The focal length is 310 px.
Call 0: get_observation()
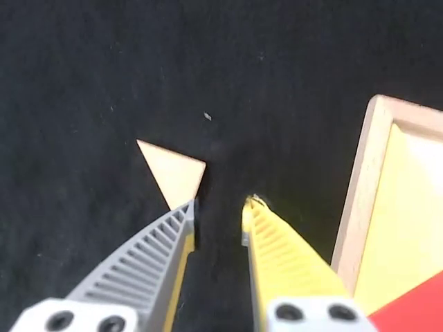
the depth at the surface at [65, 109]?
16.0 centimetres

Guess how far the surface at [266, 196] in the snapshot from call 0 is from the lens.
15.3 centimetres

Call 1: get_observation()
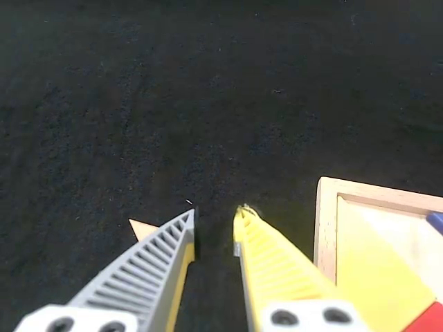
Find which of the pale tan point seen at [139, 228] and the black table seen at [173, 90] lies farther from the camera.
the black table

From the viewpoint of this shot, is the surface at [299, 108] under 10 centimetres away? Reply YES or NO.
NO

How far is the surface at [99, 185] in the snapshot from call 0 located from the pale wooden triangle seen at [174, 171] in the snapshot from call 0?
3.9 centimetres

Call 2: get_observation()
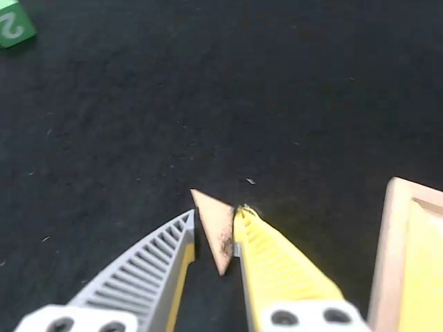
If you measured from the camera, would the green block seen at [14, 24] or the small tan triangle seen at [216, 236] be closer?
the small tan triangle

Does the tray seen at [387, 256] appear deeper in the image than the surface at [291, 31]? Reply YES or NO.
NO

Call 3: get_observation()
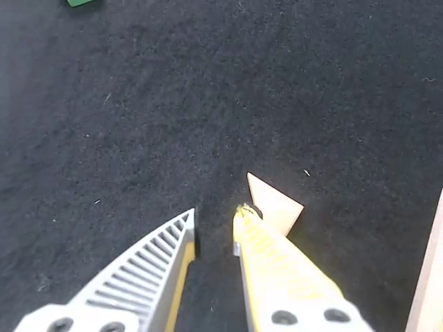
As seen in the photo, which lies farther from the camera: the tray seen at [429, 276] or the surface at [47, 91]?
the surface at [47, 91]

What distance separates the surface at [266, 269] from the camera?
9.5 centimetres

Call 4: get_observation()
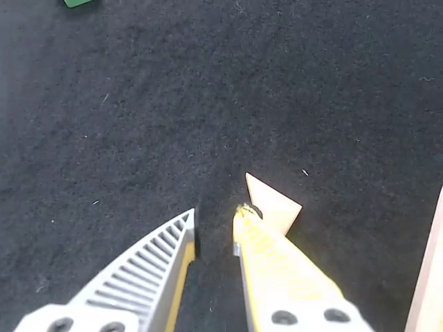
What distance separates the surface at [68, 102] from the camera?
20.4 centimetres

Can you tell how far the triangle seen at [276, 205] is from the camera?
16.5 centimetres

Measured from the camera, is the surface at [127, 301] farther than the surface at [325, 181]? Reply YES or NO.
NO

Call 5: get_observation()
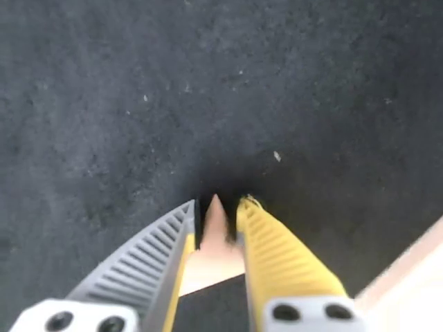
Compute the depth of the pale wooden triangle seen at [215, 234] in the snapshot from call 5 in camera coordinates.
11.4 centimetres

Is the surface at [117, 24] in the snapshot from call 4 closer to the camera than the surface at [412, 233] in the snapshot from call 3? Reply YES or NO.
NO

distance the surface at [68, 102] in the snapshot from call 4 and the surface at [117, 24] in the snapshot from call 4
7.3 centimetres

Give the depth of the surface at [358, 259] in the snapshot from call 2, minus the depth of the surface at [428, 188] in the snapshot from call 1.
-2.5 centimetres

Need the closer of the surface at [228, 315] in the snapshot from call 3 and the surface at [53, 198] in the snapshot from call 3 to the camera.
the surface at [228, 315] in the snapshot from call 3

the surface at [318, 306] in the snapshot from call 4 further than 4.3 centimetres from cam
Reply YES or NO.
YES

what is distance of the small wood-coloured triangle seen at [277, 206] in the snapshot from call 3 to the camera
16.4 centimetres

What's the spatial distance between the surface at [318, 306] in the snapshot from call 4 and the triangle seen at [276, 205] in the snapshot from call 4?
9.0 centimetres

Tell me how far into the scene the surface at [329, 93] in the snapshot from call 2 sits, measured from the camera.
21.5 centimetres

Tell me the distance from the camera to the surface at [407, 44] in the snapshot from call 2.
23.4 centimetres

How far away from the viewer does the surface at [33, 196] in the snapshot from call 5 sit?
11.3 centimetres

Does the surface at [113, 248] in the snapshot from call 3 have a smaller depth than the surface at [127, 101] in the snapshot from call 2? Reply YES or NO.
YES

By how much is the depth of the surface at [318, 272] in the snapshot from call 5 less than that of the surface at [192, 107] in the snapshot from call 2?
12.6 centimetres

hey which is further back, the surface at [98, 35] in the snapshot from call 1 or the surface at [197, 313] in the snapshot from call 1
the surface at [98, 35] in the snapshot from call 1

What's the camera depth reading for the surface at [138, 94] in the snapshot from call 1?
23.8 centimetres

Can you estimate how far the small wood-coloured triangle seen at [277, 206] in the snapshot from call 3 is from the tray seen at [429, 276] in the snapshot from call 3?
8.0 centimetres

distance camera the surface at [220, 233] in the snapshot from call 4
16.7 centimetres

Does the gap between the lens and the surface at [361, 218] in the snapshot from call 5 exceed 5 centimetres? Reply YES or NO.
YES

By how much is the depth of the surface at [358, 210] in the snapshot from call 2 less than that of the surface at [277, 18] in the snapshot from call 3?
5.6 centimetres

